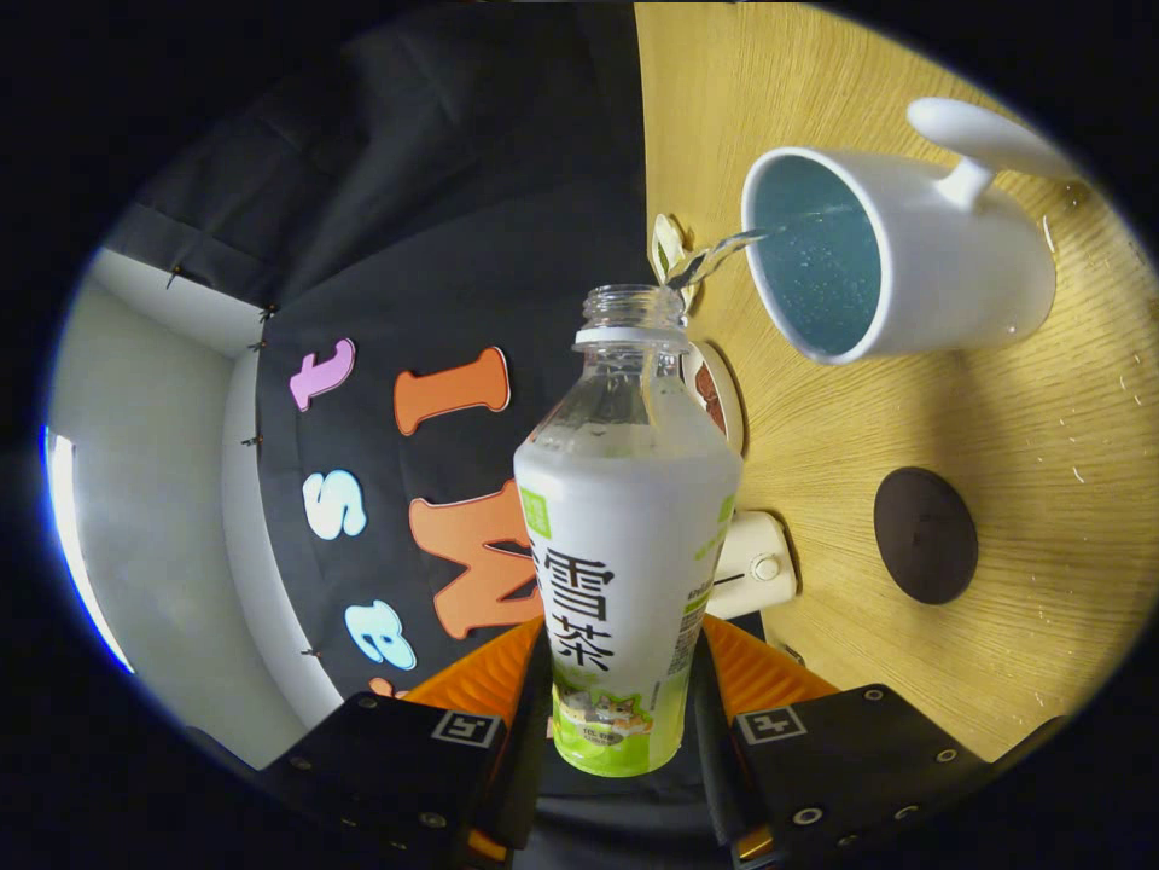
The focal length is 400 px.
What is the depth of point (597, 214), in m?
0.802
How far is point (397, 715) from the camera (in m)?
0.063
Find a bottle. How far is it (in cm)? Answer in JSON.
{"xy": [624, 460], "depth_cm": 8.2}
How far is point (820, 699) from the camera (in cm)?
7.0
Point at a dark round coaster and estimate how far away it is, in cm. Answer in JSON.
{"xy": [925, 527], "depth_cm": 18.8}
